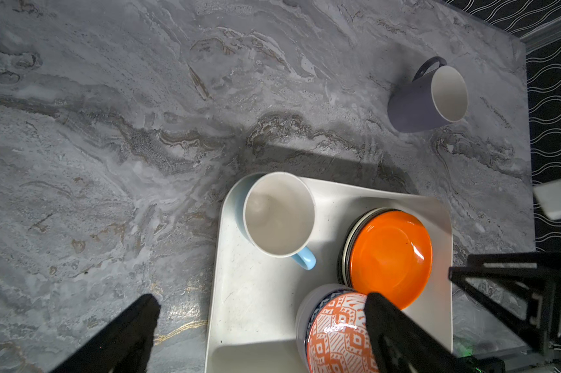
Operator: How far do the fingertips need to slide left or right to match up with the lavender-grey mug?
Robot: Right: 26.6 cm
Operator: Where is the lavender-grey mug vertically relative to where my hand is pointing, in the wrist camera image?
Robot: Up: 4.3 cm
